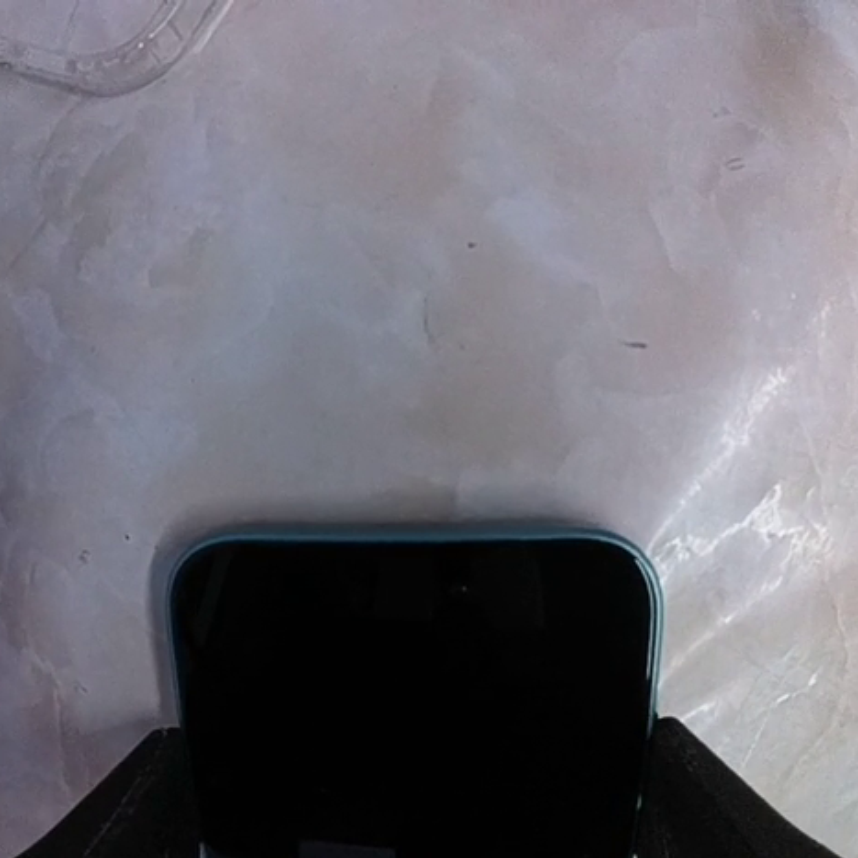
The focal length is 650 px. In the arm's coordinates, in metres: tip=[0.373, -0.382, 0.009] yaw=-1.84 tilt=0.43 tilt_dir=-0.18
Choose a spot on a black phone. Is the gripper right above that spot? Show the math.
Black phone: at (425, 697)
Where the gripper would land: (412, 763)
Error right in the picture ≈ 0.003 m
Error up in the picture ≈ 0.012 m
Picture right, in the arm's axes = (cos(yaw), sin(yaw)) = (cos(-1.84), sin(-1.84)) = (-0.266, -0.964)
Picture up, in the arm's axes = (-sin(yaw), cos(yaw)) = (0.964, -0.266)
Move = error right × picture right + error up × picture up = 0.003 × (-0.266, -0.964) + 0.012 × (0.964, -0.266) = (0.011, -0.006) m
New position = tip + move = (0.373, -0.382) + (0.011, -0.006) = (0.384, -0.388) m
Distance to move = √(0.011² + (-0.006)²) = 0.013 m
Lined up (within 0.02 m)? 0.013 < 0.02, so yes
